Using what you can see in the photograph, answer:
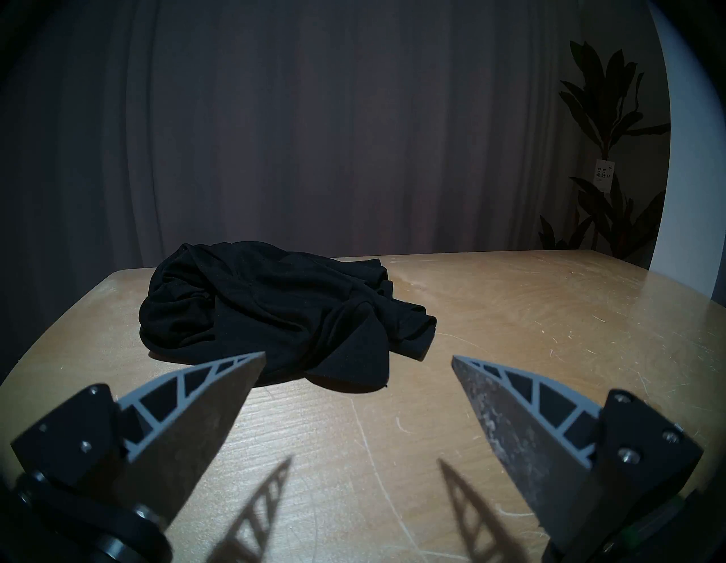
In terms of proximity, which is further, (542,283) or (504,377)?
(542,283)

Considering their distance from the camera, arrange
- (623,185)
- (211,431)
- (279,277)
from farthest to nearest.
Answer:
(623,185) → (279,277) → (211,431)

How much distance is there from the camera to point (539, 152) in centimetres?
116.4

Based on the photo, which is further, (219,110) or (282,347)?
(219,110)

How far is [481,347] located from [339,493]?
19.7 cm

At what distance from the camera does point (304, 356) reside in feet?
0.69

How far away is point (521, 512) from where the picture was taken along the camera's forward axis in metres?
0.12

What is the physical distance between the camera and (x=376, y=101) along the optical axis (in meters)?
0.94

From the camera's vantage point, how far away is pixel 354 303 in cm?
23.1

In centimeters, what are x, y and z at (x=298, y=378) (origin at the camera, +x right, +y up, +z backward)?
(-4.8, -7.9, -21.8)

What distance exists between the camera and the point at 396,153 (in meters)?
1.03

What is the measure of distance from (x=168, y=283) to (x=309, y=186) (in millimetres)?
821

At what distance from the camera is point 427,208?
112.4 cm

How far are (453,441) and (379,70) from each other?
1.12 m

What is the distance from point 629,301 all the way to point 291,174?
0.99 m

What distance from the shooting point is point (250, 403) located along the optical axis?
188 millimetres

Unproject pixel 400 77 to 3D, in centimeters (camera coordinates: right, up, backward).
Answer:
(15.2, 73.6, -92.3)

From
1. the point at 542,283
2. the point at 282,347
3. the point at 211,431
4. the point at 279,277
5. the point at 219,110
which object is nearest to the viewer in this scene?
the point at 211,431

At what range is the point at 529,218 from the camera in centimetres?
127.1

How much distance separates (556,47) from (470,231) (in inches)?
39.25

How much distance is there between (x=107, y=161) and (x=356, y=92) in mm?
868

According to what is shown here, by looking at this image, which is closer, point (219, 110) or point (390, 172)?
point (219, 110)

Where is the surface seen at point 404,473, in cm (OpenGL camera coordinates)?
(2.6, -11.0, -14.7)
